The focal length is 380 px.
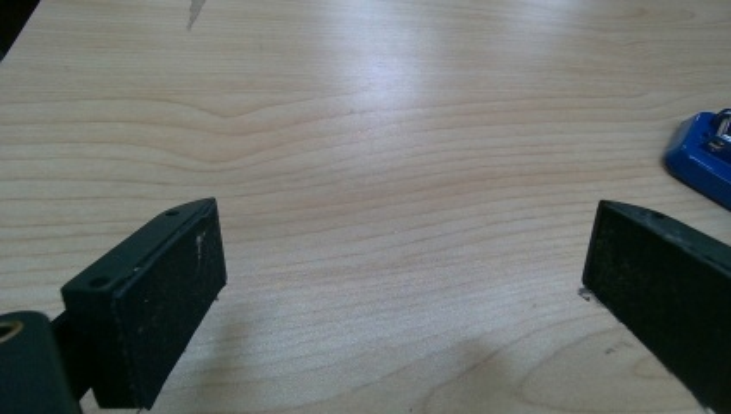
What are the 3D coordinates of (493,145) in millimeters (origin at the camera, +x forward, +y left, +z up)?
(164, -56, 27)

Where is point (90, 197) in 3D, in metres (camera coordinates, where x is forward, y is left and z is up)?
(0.124, 0.092, 0.003)

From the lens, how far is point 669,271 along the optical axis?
6.2cm

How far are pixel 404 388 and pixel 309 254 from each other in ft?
0.16

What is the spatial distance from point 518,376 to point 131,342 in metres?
0.10

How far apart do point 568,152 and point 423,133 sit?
0.219ft

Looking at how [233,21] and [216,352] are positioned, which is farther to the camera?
[233,21]

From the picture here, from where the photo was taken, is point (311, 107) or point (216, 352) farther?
point (311, 107)

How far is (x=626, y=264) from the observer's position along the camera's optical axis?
71 millimetres

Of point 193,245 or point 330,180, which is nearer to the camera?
point 193,245

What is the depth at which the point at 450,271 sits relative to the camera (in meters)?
0.12

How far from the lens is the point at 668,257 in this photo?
62mm

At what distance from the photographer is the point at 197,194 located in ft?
0.43

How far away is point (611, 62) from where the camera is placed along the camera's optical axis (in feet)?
0.72

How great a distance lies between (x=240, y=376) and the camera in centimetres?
9.9

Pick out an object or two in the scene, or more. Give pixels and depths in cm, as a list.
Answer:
- stapler [702, 156]: 16.2 cm

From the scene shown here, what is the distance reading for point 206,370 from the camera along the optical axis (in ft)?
0.32

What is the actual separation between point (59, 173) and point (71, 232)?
26 mm
